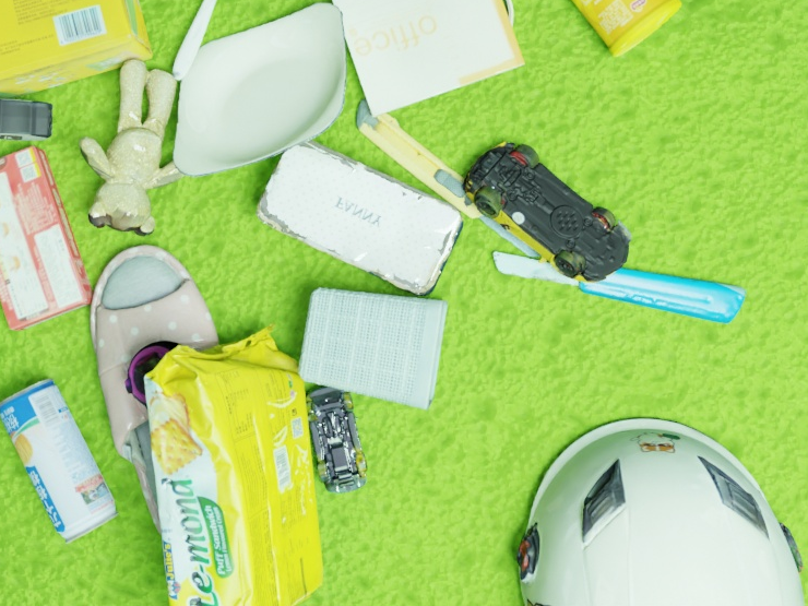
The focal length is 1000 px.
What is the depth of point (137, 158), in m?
0.861
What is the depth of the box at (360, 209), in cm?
87.2
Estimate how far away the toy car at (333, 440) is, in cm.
86.8
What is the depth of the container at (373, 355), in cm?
84.9
